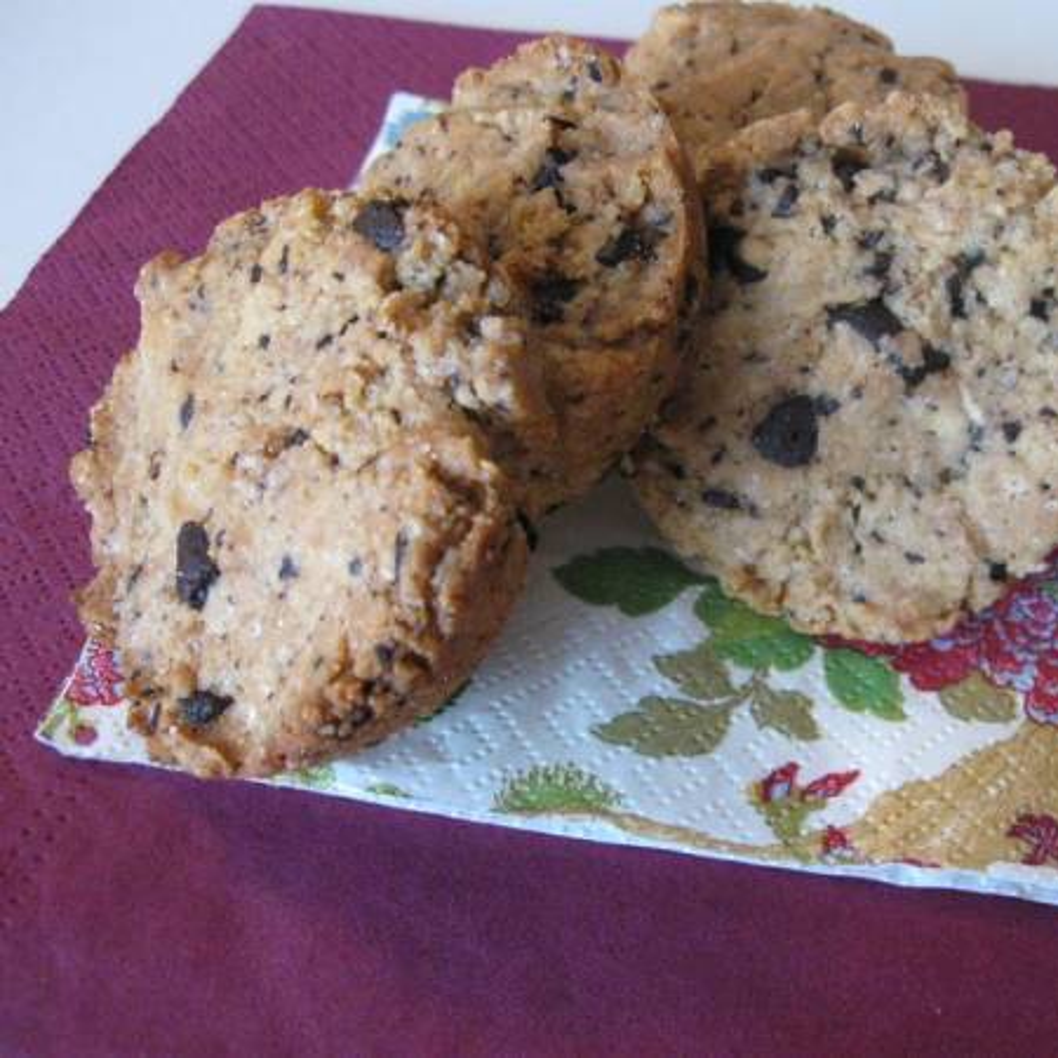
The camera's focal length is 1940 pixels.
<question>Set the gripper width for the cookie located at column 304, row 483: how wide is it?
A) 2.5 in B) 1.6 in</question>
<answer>A</answer>
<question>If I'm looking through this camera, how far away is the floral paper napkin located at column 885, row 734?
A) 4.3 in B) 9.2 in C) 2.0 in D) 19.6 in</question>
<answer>B</answer>
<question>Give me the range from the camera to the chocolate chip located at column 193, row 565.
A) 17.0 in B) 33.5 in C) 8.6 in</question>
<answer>C</answer>
